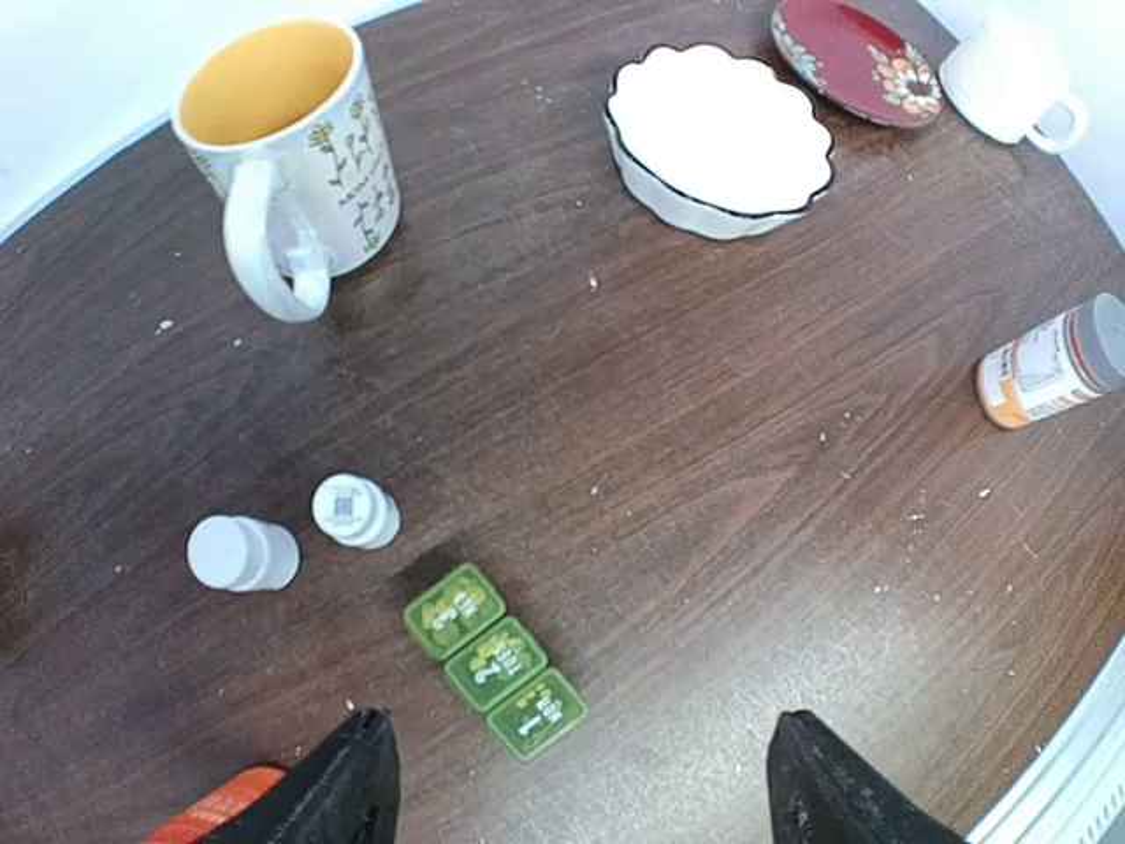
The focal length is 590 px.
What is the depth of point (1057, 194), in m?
0.390
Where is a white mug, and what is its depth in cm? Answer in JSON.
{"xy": [275, 118], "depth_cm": 24.3}
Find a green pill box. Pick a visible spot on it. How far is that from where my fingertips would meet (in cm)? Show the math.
Where the fingertips would meet: pixel (584, 745), depth ≈ 9.3 cm
Green pill box: pixel (450, 614), depth ≈ 24.5 cm
Ahead = object depth - fingertip depth = 24.5 - 9.3 = 15.2 cm
Right of the fingertips ≈ -5.6 cm
Down from the fingertips ≈ 2.3 cm
Total distance = √(ahead² + right² + down²) = √(15.2² + (-5.6)² + 2.3²) = 16.4 cm
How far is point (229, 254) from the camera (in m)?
0.196
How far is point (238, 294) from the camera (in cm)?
29.4
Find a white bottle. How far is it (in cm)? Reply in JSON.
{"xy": [236, 552], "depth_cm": 20.9}
